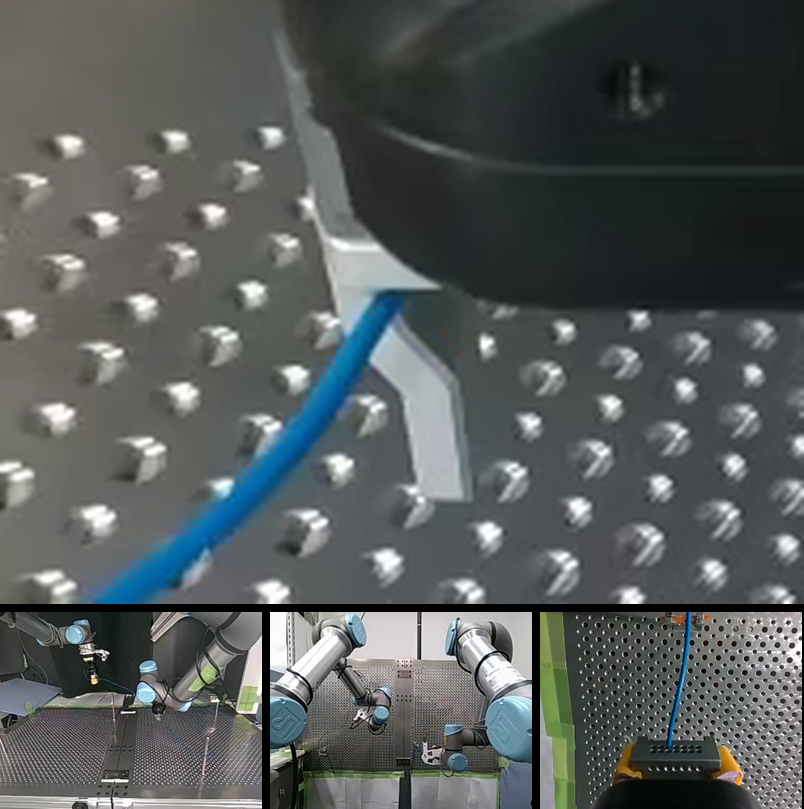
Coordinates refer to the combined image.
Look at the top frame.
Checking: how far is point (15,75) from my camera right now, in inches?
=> roughly 10.5 inches
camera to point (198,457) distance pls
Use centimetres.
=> roughly 21.9 centimetres
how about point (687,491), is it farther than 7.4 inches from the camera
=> yes
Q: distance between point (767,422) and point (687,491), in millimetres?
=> roughly 31 millimetres
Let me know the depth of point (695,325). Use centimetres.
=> roughly 27.7 centimetres
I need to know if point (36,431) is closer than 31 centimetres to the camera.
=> yes
